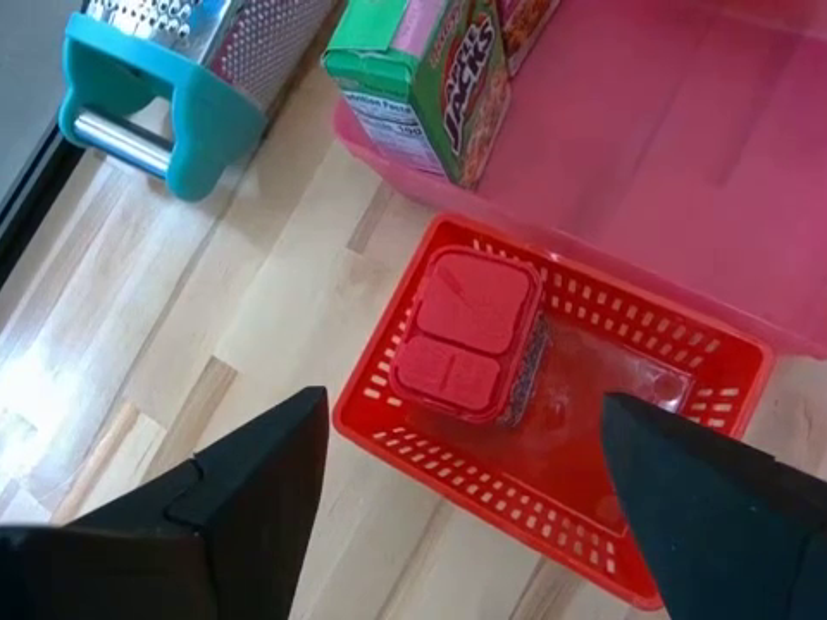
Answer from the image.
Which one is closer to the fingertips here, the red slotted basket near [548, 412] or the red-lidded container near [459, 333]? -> the red-lidded container
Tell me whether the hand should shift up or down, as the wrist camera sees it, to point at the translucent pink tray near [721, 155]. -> up
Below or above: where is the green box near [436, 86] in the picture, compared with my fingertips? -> above
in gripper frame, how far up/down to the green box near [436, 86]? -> up: 2.6 inches
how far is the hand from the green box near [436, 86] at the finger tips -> around 6.4 inches
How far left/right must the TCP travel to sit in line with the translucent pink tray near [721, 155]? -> right: 5.9 inches
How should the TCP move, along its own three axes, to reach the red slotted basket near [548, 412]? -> right: 2.2 inches / down: 3.4 inches / forward: 6.0 inches
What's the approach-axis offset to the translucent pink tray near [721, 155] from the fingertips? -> around 8.1 inches
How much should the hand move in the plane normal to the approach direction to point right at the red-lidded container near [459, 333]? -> right: 0.3 inches / down: 1.0 inches
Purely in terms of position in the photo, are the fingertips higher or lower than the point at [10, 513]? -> higher
